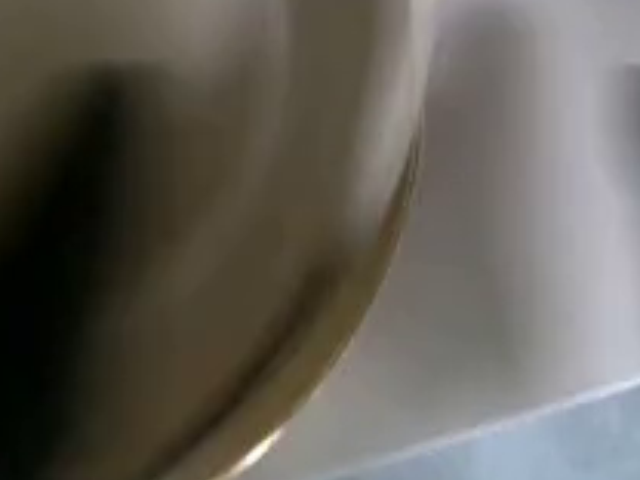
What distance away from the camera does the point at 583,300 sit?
0.18 meters

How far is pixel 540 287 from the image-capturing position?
18.5cm

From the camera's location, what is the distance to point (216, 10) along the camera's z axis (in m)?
0.15

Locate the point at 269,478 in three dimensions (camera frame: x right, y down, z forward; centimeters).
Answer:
(-0.9, 4.3, 19.2)

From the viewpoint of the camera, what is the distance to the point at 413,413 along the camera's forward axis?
0.19m

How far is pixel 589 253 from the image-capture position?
18.3 centimetres

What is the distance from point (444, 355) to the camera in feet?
0.62

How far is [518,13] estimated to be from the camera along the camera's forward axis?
18.9 centimetres

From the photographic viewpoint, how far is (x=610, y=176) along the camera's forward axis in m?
0.18

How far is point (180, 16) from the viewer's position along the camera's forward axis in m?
0.15

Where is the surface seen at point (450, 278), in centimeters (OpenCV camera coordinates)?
(2.4, 0.7, 18.9)
